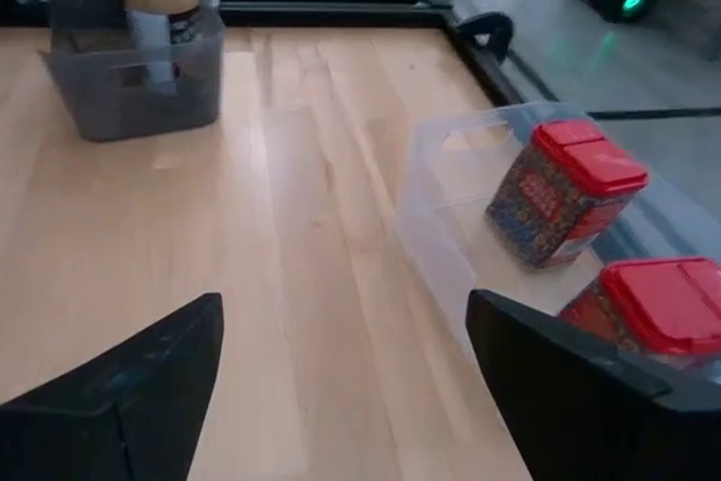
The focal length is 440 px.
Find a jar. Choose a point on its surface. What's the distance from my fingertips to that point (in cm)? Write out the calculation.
Where the fingertips would meet: pixel (348, 316), depth ≈ 10.9 cm
Jar: pixel (573, 181), depth ≈ 26.5 cm
Ahead = object depth − fingertip depth = 26.5 − 10.9 = 15.6 cm
Right of the fingertips ≈ 15.3 cm
Down from the fingertips ≈ -5.5 cm
Straight-line distance = √(ahead² + right² + down²) = √(15.6² + 15.3² + (-5.5)²) = 22.5 cm
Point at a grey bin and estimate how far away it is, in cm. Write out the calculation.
Position in the image: (124, 106)
Opposite edges: (49, 70), (219, 78)
Size in the image = √((219 − 49)² + (78 − 70)²) = 170 px
Real size ≈ 12.5 cm
Depth = focal length × real size / size in the image = 440 × 12.5 / 170 = 32.4 cm
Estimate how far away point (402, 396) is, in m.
0.25
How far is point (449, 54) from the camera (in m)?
0.51
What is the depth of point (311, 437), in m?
0.23
